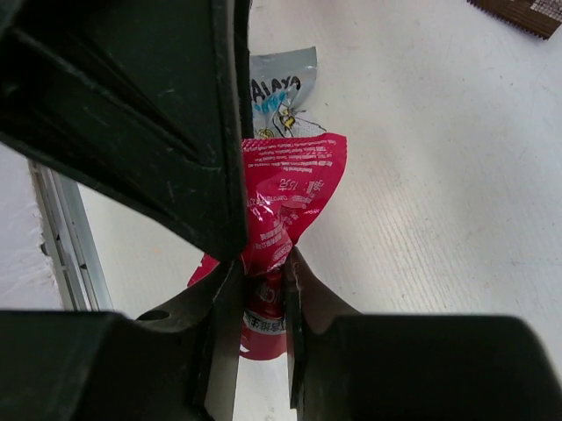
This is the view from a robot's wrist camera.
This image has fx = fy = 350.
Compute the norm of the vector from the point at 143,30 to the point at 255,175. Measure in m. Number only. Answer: 0.057
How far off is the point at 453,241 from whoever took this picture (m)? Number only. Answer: 0.235
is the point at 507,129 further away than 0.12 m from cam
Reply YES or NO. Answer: YES.
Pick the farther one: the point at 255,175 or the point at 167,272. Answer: point at 167,272
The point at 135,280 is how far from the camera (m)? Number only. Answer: 0.283
